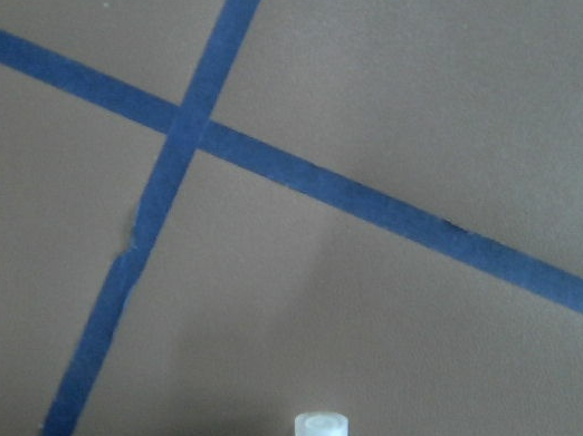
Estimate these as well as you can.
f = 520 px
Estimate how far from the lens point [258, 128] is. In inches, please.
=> About 6.5 in.
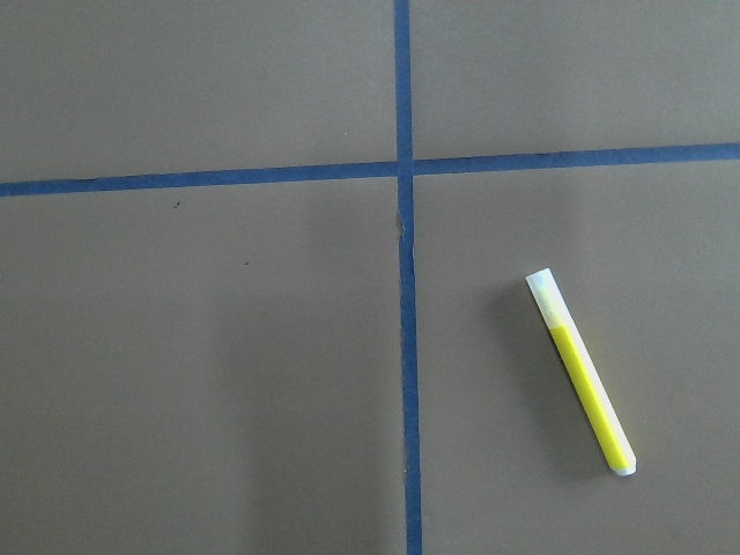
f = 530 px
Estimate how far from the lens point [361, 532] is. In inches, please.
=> About 13.6 in.
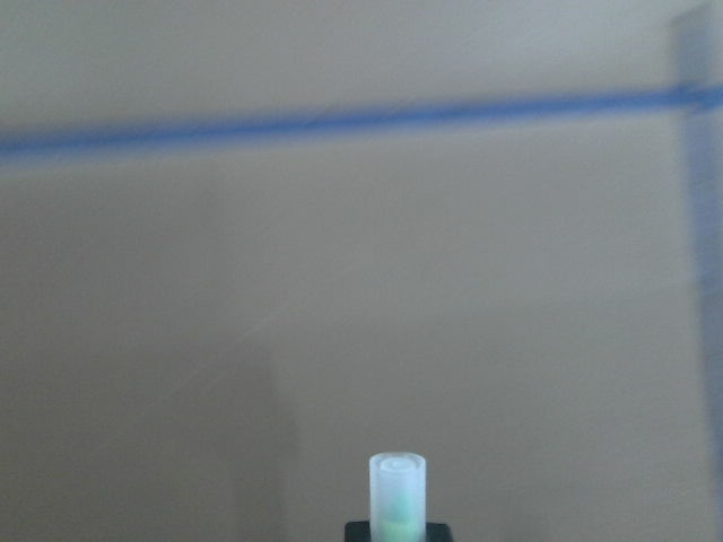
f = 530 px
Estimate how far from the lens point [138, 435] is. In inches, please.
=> About 7.8 in.
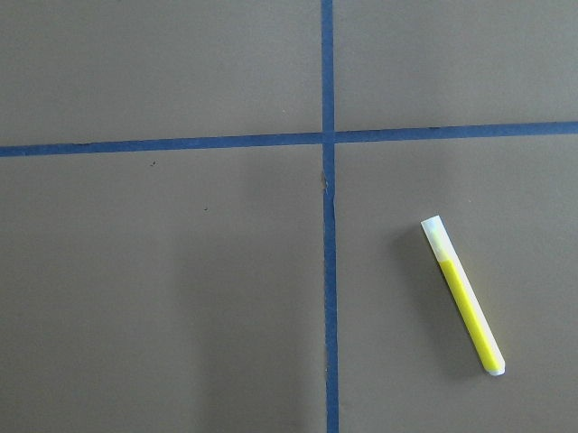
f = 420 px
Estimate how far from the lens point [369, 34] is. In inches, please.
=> About 14.3 in.
